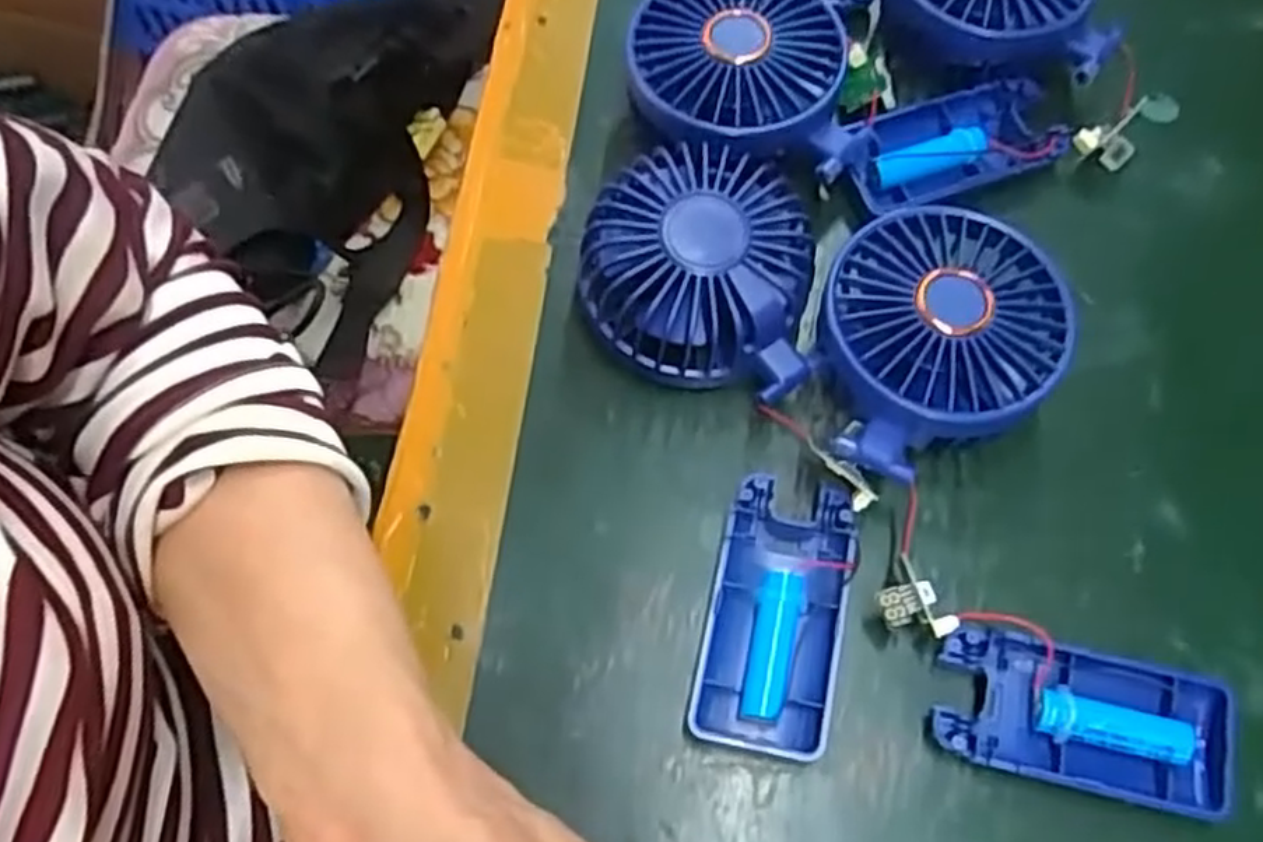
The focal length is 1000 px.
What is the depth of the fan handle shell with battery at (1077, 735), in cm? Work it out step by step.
Endpoints: (928, 711), (1232, 785)
Actual size ≈ 10.3 cm
Apparent size = sqrt((1232 - 928)^2 + (785 - 711)^2) = 313 px
Depth = focal length * actual size / apparent size = 1000 * 10.3 / 313 = 32.9 cm
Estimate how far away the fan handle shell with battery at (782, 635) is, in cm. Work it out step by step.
Endpoints: (822, 484), (775, 758)
Actual size ≈ 9.5 cm
Apparent size = sqrt((822 - 775)^2 + (758 - 484)^2) = 278 px
Depth = focal length * actual size / apparent size = 1000 * 9.5 / 278 = 34.2 cm
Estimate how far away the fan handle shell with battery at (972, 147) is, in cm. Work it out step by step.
Endpoints: (857, 195), (1072, 130)
Actual size ≈ 9.3 cm
Apparent size = sqrt((1072 - 857)^2 + (195 - 130)^2) = 225 px
Depth = focal length * actual size / apparent size = 1000 * 9.3 / 225 = 41.3 cm
